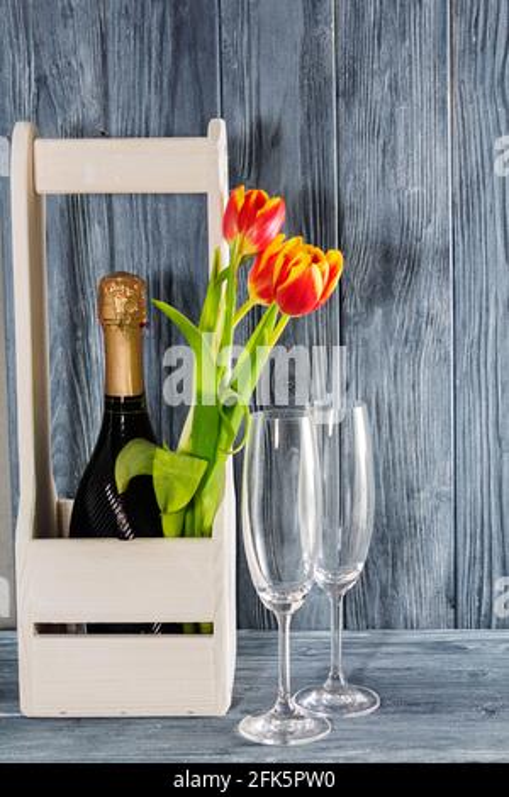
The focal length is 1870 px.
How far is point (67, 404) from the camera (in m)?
1.483
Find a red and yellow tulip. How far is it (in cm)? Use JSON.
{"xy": [214, 368], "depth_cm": 131.6}
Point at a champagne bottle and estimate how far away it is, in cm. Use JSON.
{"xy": [117, 431], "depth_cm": 142.0}
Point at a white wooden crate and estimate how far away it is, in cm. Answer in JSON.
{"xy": [46, 516], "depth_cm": 139.4}
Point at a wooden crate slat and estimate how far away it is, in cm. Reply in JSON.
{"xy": [123, 675], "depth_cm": 130.2}
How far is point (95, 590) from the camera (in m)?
1.299
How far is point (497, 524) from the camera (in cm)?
148.3
